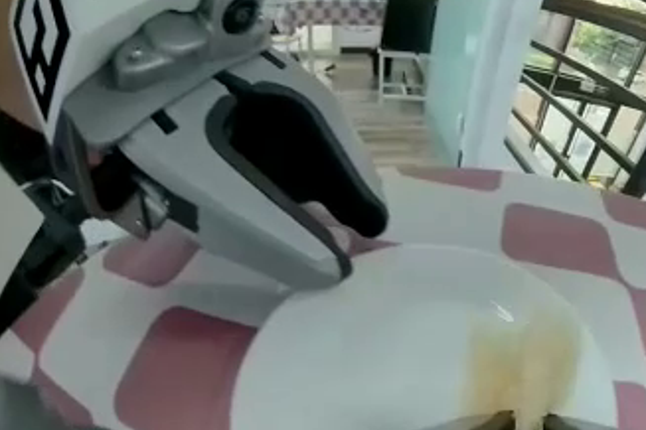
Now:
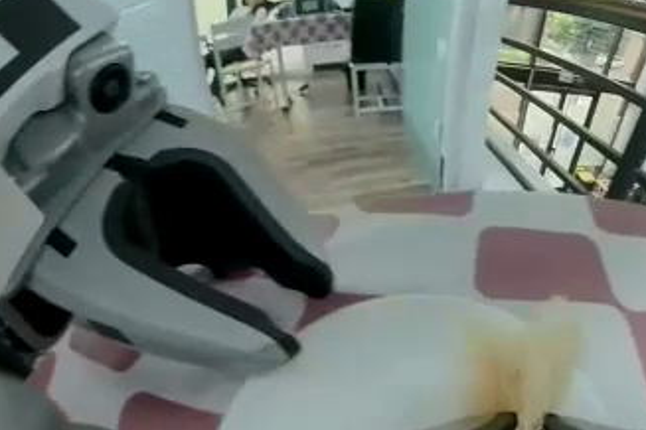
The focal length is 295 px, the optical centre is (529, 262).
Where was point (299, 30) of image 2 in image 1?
[332, 11]
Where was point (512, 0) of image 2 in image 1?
[544, 5]
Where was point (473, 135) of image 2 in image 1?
[493, 131]
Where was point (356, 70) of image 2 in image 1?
[384, 56]
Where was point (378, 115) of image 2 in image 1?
[400, 103]
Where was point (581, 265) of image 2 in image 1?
[593, 246]
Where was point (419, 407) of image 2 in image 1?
[447, 335]
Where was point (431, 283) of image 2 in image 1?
[462, 240]
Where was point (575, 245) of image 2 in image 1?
[588, 229]
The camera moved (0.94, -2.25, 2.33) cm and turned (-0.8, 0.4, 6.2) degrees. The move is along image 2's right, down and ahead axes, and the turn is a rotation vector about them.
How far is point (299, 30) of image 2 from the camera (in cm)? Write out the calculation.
In image 1: (332, 11)
Lens distortion: too large to triangulate
Depth by eye ≈ 142.5 cm
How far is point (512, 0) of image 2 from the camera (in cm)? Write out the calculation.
In image 1: (544, 5)
Lens distortion: too large to triangulate
Depth by eye ≈ 96.3 cm
